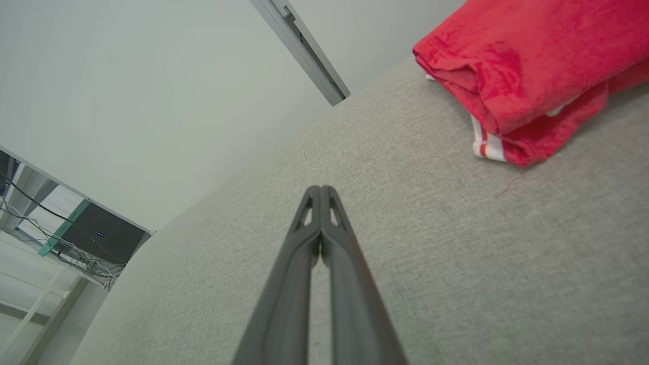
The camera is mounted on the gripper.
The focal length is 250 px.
Tell me which of pixel (258, 229) and pixel (80, 241) sits nearer to the lens.

Pixel (258, 229).

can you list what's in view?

there's a folded red cloth, a grey fabric-like surface, the gripper's jaws, a pale wall or panel, some metal posts, and a dark boxy thing with cables near it.

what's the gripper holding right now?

it isn't holding anything, the jaws look closed and empty.

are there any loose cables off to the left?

yes, there are some

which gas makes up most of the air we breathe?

nitrogen makes up most of the air, at about 78 percent.

The dark box at (101, 232) to pixel (212, 18), how far?

Approximately 185.8 centimetres.

What distance separates pixel (258, 229) from pixel (255, 51)?

Approximately 50.4 centimetres.

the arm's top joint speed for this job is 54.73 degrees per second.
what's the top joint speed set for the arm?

it's set to 54.73 degrees per second.

